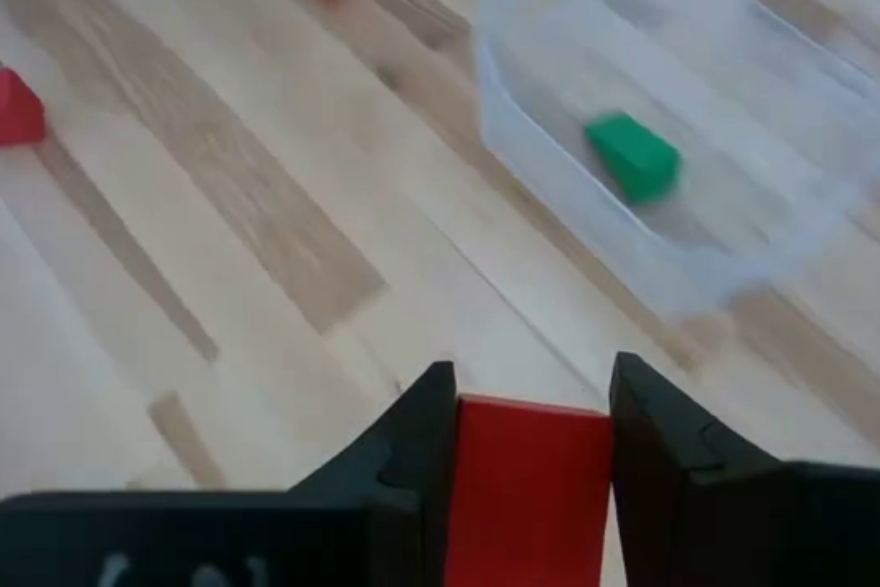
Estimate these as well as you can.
Q1. Suppose two copies of the cube @ (638,157) slid sideways at the same speed in opposite directions. Which way, right or left, is the one that exits the photo last going?
(A) left (B) right
A1. A

Q2. If you cropped rows off the bottom of the photo one at a time, which of the red block @ (531,477) or the cube @ (638,157) would disappear first?
(A) the red block (B) the cube
A2. A

